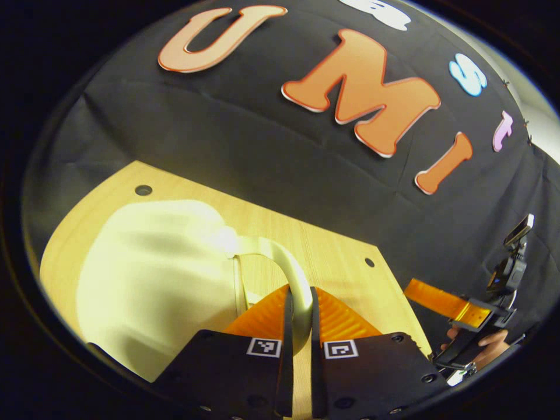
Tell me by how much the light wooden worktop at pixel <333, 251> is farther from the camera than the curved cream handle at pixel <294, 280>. 54.5 cm
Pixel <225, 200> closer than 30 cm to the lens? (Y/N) N
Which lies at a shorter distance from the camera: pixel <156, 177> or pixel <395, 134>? pixel <395, 134>
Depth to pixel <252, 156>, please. 51.7 cm
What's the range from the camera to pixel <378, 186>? 58.9 cm
